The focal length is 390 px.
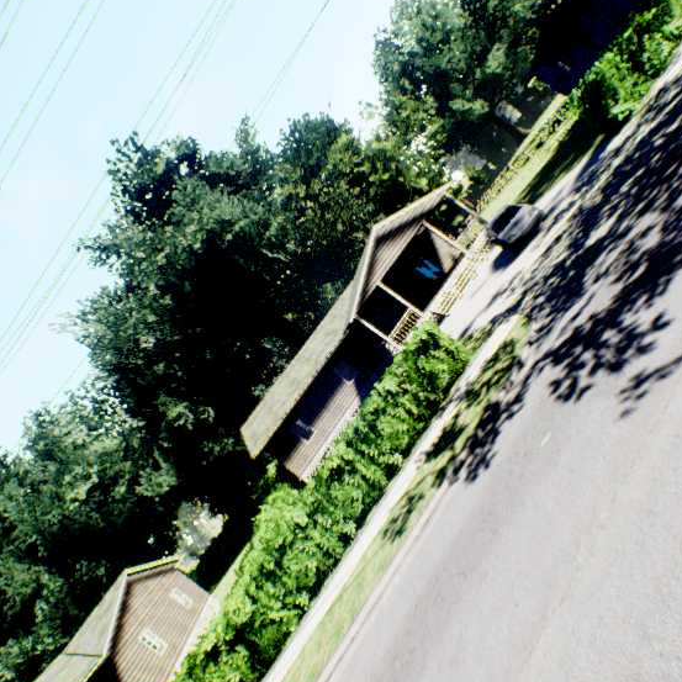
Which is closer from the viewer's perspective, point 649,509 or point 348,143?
point 649,509

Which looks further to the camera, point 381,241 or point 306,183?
point 306,183

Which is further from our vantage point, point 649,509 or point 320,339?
point 320,339

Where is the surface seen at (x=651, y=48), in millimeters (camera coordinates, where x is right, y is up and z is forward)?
(12322, 11613, 15790)

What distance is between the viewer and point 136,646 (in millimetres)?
20931

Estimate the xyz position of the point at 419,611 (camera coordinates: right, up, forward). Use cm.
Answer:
(136, -466, 688)

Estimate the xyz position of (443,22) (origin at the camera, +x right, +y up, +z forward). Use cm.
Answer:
(1805, 5634, 6967)

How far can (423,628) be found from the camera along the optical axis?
648 cm

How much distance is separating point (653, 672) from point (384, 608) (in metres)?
5.60

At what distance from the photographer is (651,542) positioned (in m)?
4.10

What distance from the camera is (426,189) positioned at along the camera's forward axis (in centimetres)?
4854

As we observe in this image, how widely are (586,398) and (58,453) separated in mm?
71565

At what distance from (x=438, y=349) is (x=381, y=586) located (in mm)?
7385

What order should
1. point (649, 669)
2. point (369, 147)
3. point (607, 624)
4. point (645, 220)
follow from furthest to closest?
point (369, 147), point (645, 220), point (607, 624), point (649, 669)

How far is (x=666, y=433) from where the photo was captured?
478 cm

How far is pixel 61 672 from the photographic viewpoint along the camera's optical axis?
1988 cm

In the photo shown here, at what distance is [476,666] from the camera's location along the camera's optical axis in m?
5.04

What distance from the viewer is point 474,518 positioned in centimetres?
724

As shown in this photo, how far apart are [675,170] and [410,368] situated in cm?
824

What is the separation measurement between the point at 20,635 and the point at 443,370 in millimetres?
61269

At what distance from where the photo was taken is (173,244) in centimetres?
4135

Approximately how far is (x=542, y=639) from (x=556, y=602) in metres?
0.43

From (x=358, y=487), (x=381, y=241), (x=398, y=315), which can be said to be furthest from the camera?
(x=398, y=315)
